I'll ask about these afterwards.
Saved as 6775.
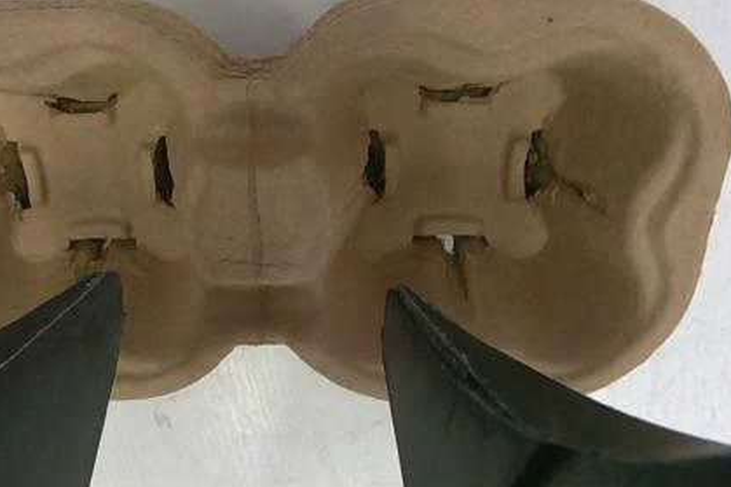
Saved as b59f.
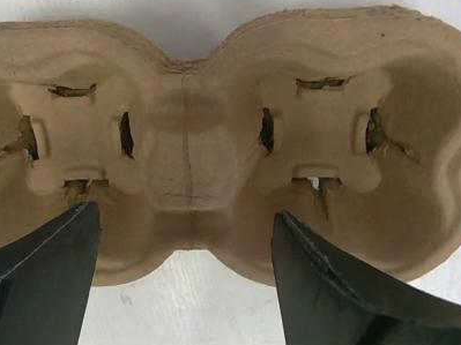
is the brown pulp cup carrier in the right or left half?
right

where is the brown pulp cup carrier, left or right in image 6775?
right

